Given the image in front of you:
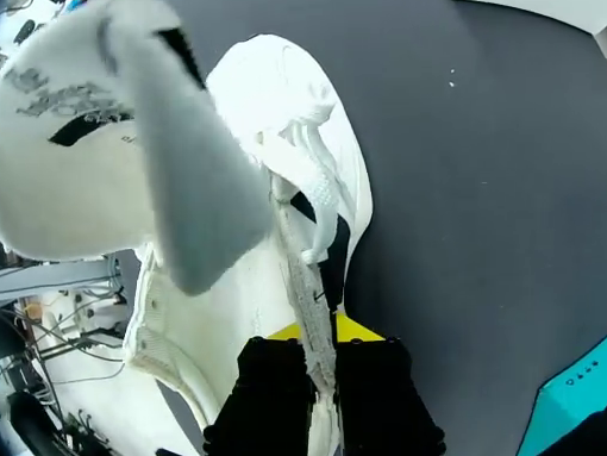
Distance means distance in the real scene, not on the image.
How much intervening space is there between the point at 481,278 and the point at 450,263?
0.029 metres

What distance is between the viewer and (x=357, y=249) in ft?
0.544

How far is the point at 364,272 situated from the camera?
16.6cm

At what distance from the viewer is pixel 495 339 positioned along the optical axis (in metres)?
0.141

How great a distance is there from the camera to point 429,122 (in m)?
0.154

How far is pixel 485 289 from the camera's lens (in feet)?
0.475

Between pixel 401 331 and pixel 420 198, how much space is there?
0.313ft

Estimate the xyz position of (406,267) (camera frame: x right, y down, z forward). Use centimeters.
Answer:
(6.9, 2.7, 15.9)

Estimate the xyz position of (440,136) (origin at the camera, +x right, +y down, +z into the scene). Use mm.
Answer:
(97, -66, 152)

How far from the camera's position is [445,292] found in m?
0.152

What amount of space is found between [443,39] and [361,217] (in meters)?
0.177

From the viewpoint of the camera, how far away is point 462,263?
14.9 cm

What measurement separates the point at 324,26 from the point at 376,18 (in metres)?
0.049

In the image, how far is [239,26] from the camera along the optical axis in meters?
0.192

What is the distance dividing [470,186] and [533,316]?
126 mm

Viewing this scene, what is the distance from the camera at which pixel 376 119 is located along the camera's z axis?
16.3 centimetres

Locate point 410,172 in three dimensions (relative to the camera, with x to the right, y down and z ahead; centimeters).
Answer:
(7.2, -3.8, 15.8)

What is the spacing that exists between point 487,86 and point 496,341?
20.9 centimetres
